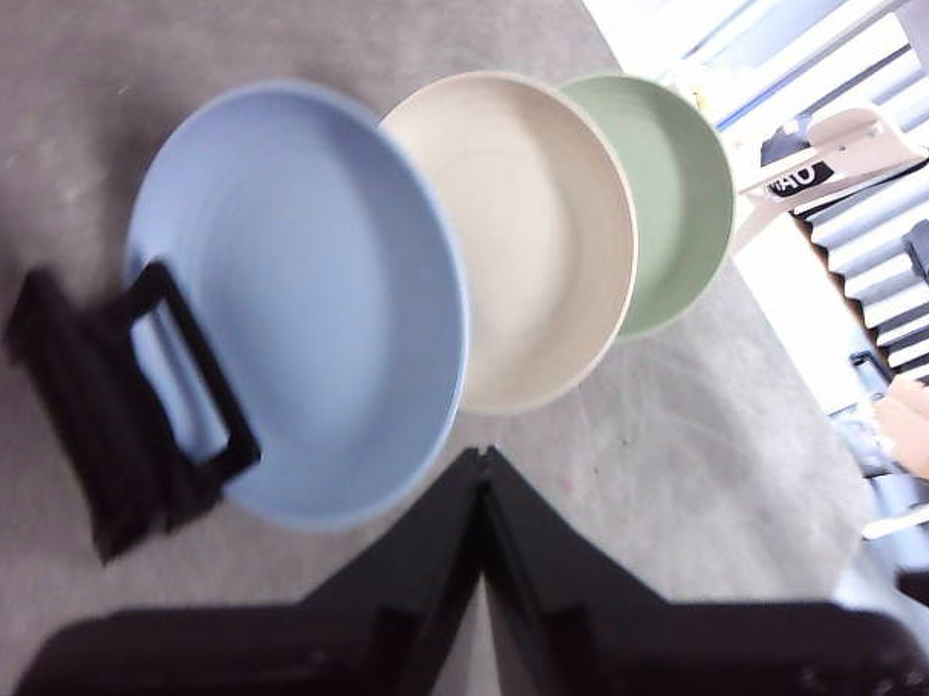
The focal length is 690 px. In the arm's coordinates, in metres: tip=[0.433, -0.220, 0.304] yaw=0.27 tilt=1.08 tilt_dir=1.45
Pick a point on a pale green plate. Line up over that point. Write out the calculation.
Pale green plate: pixel (675, 191)
Where the gripper would land: (120, 684)
Error right in the picture ≈ 0.263 m
Error up in the picture ≈ 0.329 m
Picture right, in the arm's axes = (cos(yaw), sin(yaw)) = (cos(0.27), sin(0.27)) = (0.964, 0.267)
Picture up, in the arm's axes = (-sin(yaw), cos(yaw)) = (-0.267, 0.964)
Move = error right * picture right + error up * picture up = 0.263 * (0.964, 0.267) + 0.329 * (-0.267, 0.964) = (0.166, 0.387) m
Goal = tip + move = (0.433, -0.220) + (0.166, 0.387) = (0.599, 0.167) m
Distance to move = sqrt(0.166^2 + 0.387^2) = 0.421 m
Already lined up (within 0.02 m)? 0.421 >= 0.02, so no
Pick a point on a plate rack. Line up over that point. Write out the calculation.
Plate rack: pixel (118, 412)
Where the gripper would land: (120, 684)
Error right in the picture ≈ -0.039 m
Error up in the picture ≈ 0.111 m
Picture right, in the arm's axes = (cos(yaw), sin(yaw)) = (cos(0.27), sin(0.27)) = (0.964, 0.267)
Picture up, in the arm's axes = (-sin(yaw), cos(yaw)) = (-0.267, 0.964)
Move = error right * picture right + error up * picture up = -0.039 * (0.964, 0.267) + 0.111 * (-0.267, 0.964) = (-0.067, 0.097) m
Goal = tip + move = (0.433, -0.220) + (-0.067, 0.097) = (0.366, -0.123) m
Distance to move = sqrt((-0.067)^2 + 0.097^2) = 0.118 m
Already lined up (within 0.02 m)? 0.118 >= 0.02, so no
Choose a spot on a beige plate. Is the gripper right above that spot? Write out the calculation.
Beige plate: pixel (553, 268)
Where the gripper would land: (120, 684)
Error right in the picture ≈ 0.154 m
Error up in the picture ≈ 0.219 m
Picture right, in the arm's axes = (cos(yaw), sin(yaw)) = (cos(0.27), sin(0.27)) = (0.964, 0.267)
Picture up, in the arm's axes = (-sin(yaw), cos(yaw)) = (-0.267, 0.964)
Move = error right * picture right + error up * picture up = 0.154 * (0.964, 0.267) + 0.219 * (-0.267, 0.964) = (0.090, 0.252) m
Goal = tip + move = (0.433, -0.220) + (0.090, 0.252) = (0.523, 0.032) m
Distance to move = sqrt(0.090^2 + 0.252^2) = 0.268 m
Lined up (within 0.02 m)? 0.268 >= 0.02, so no
